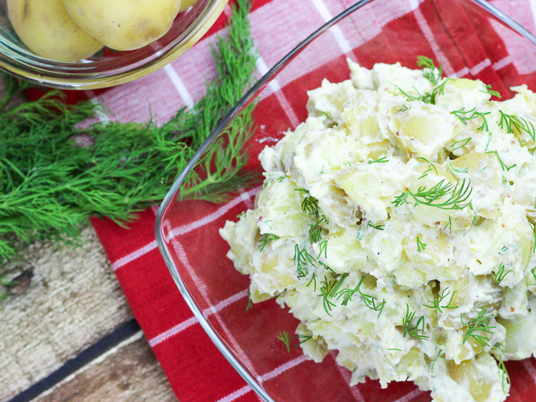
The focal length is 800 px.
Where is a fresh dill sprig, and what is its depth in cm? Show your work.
Location: (439, 195)
Endpoints: (394, 200), (471, 192)
Size in pixels = √((471 - 394)² + (200 - 192)²) = 77 px
Actual size ≈ 3.5 cm
Depth = focal length × actual size / size in pixels = 800 × 3.5 / 77 = 36.4 cm
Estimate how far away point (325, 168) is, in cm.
37.9
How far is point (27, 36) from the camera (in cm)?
43.2
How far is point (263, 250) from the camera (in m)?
0.400
